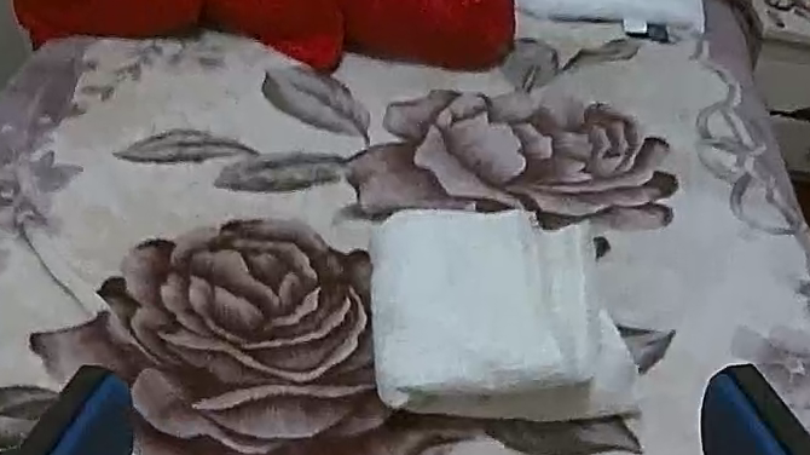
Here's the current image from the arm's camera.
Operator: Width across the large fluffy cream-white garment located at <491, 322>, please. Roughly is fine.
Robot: Around 0.25 m.
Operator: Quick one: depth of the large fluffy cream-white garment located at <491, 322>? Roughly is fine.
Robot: Around 0.76 m.
